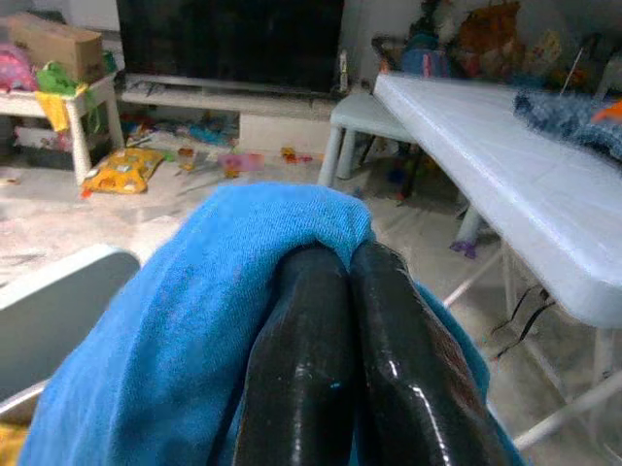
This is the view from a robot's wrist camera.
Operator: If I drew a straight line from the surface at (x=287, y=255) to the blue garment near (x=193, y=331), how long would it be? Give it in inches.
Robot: Somewhere around 1.0 inches.
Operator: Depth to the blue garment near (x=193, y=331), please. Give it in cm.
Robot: The blue garment near (x=193, y=331) sits about 8.1 centimetres away.
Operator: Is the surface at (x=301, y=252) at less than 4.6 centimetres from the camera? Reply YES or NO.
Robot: NO
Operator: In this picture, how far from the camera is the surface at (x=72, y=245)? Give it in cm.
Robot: 141.7 centimetres, roughly.
